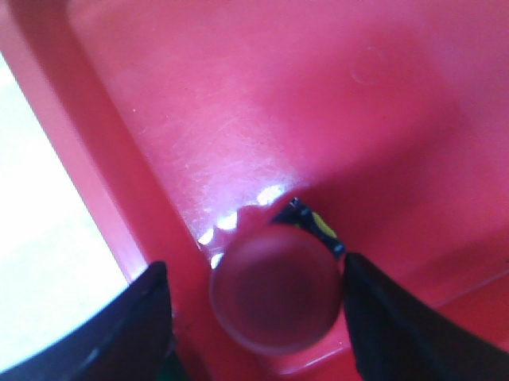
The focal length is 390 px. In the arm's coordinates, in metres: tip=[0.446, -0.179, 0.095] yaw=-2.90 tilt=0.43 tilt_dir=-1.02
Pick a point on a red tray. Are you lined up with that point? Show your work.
Red tray: at (186, 113)
Going straight down, the gripper lands at: (262, 288)
Offset right in the image ≈ -0.045 m
Offset up in the image ≈ 0.070 m
Image right, in the arm's axes = (cos(yaw), sin(yaw)) = (cos(-2.90), sin(-2.90)) = (-0.971, -0.239)
Image up, in the arm's axes = (-sin(yaw), cos(yaw)) = (0.239, -0.971)
Move = offset right · image right + offset up · image up = -0.045 · (-0.971, -0.239) + 0.070 · (0.239, -0.971) = (0.060, -0.057) m
New position = tip + move = (0.446, -0.179) + (0.060, -0.057) = (0.506, -0.236) m
Distance to move = √(0.060² + (-0.057)²) = 0.083 m
Lined up (within 0.02 m)? 0.083 ≥ 0.02, so no
